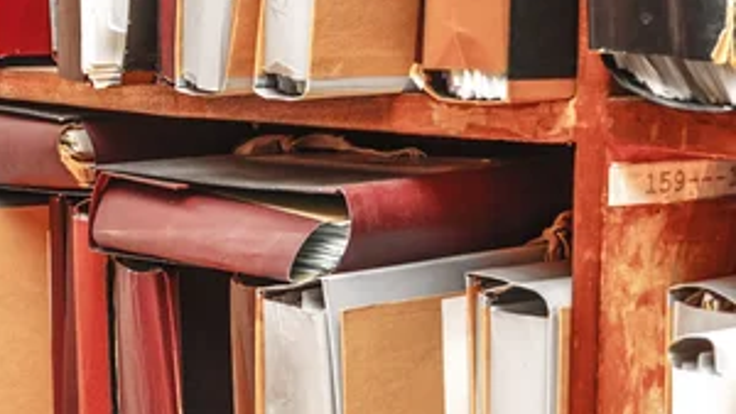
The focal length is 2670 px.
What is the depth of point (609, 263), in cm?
169.6
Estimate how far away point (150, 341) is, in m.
1.976
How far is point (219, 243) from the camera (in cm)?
185.4
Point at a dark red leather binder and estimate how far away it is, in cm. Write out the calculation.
Position in the image: (310, 182)
Endpoints: (94, 216), (565, 202)
Size in pixels = √((565 − 94)² + (216 − 202)²) = 471 px
Real size ≈ 33.1 cm
Depth = focal length × real size / size in pixels = 2670 × 33.1 / 471 = 187.6 cm
